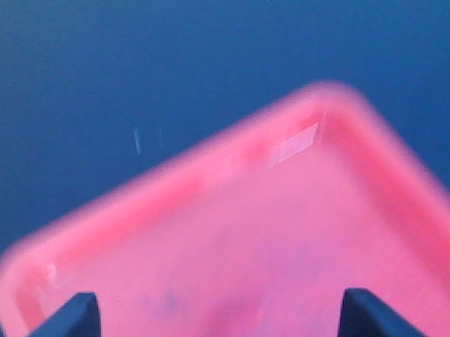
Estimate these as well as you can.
- the tray at <394, 233> L-R distance from jaws: Right: 14.9 centimeters.
- the tray at <394, 233> forward offset from the gripper tips along the gripper's axis: 28.2 centimeters.
